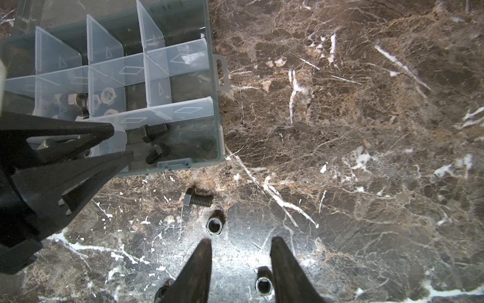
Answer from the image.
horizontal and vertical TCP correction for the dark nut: right 26 mm and down 142 mm
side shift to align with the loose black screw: left 56 mm
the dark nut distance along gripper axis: 54 mm
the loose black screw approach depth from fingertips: 107 mm
